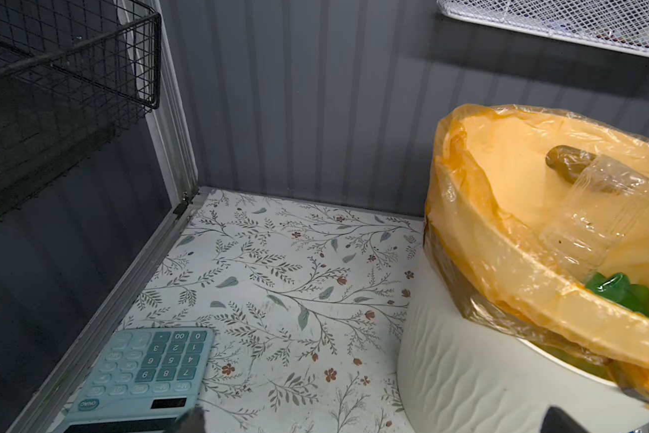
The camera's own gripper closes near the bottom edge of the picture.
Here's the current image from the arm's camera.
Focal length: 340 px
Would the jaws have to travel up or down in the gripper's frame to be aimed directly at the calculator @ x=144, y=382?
down
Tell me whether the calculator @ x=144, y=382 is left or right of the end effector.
left
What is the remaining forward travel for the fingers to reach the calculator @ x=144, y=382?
approx. 210 mm
